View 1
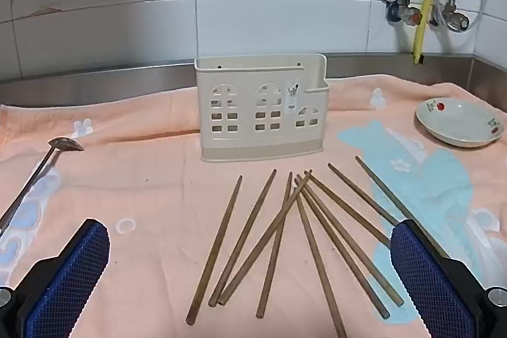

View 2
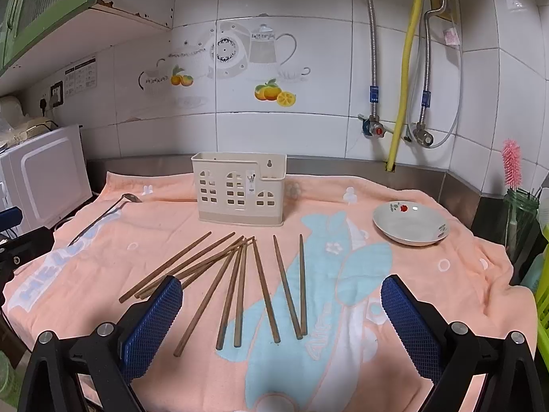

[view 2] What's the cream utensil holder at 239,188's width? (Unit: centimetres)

19

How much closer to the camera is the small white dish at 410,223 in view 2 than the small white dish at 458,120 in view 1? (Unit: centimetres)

10

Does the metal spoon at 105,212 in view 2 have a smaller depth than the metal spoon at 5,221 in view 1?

no

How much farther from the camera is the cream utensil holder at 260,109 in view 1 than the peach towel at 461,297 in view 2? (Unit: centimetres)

19

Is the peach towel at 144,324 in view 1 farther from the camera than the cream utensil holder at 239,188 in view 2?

no

